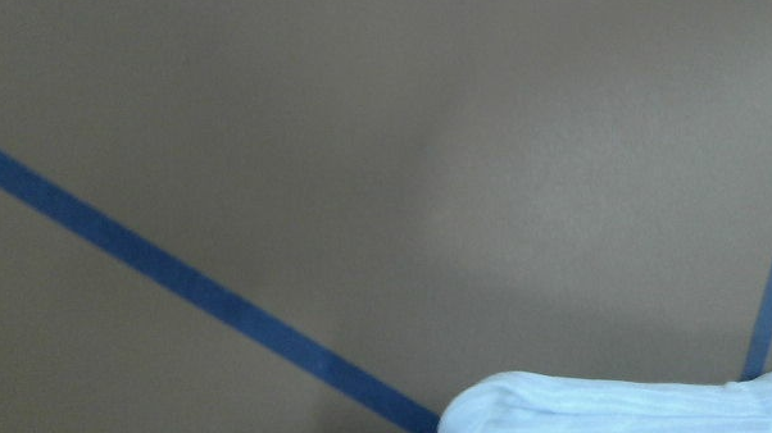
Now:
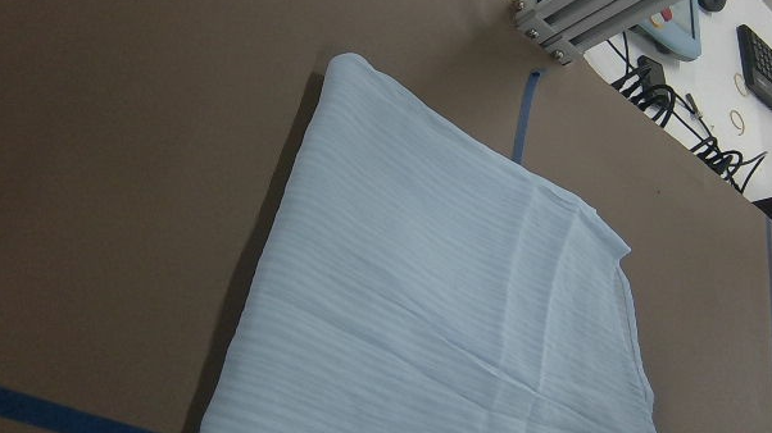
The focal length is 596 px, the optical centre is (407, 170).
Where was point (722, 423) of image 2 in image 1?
out of view
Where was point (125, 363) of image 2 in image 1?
[265, 228]
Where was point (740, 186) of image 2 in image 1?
out of view
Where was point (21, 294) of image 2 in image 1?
[163, 127]
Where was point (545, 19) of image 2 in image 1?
out of view
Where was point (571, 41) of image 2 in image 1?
out of view
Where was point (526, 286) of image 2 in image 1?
out of view
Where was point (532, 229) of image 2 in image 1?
out of view
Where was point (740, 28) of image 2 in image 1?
out of view
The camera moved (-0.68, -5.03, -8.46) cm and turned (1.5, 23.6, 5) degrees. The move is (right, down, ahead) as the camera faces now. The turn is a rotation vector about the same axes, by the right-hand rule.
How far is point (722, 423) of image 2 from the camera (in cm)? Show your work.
Same point in image 1: out of view, so can't triangulate
Depth ≈ 52.4 cm
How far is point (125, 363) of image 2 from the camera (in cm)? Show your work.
Same point in image 1: (265, 228)
Lens distortion: small
Without the rotation = (265, 228) rotated by (-1.5, -23.6, -5) degrees = (-35, 286)
Parallax in x = -35 - 125 = -160 px
Pixels from centre = -35 - 407 = -442 px
Depth = (focal length · move right - pixels from centre · move ahead) / parallax = (596 · (-0.68) - (-442) · (-8.46)) / (-160) = (-405.28 - 3739.32) / (-160) = -4144.6 / (-160) = 25.9 cm
